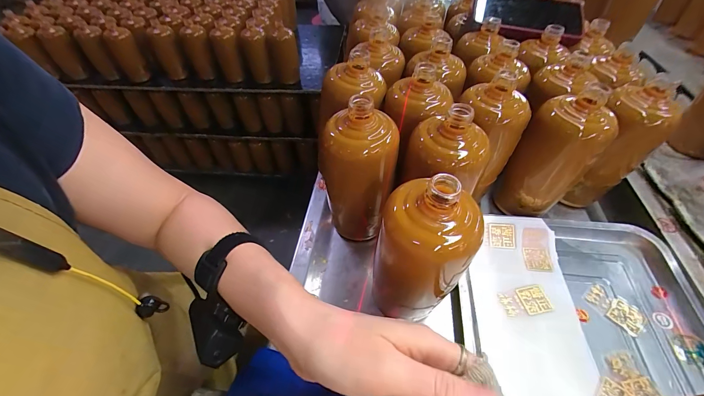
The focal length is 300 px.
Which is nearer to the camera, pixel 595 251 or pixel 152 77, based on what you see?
pixel 595 251

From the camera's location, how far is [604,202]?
46.5cm

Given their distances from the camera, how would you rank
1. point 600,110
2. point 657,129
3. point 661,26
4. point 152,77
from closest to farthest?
1. point 600,110
2. point 657,129
3. point 661,26
4. point 152,77

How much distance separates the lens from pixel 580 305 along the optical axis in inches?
14.05

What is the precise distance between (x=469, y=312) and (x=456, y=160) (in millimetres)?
179

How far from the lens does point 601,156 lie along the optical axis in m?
0.42

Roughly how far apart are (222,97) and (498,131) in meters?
1.06

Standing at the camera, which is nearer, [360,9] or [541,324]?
[541,324]

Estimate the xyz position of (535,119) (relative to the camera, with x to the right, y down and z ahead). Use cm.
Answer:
(22.8, -9.8, 37.4)

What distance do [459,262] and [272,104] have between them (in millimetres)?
1032

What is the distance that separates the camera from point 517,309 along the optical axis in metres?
0.35

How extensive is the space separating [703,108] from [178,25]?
52.78 inches

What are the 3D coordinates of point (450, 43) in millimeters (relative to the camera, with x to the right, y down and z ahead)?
(132, -207, 403)

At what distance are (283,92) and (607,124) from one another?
3.098 ft

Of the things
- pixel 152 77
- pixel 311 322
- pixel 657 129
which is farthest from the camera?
pixel 152 77

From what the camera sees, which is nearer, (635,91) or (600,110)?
(600,110)

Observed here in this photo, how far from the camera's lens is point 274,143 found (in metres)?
1.21

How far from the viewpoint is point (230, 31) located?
3.161ft

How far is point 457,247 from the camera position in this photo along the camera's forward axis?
9.00 inches

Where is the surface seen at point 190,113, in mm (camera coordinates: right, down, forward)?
(-627, -327, 1169)

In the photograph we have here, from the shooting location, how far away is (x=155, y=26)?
100.1cm

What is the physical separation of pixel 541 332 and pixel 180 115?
131.8 cm

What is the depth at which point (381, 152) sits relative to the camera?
303 mm
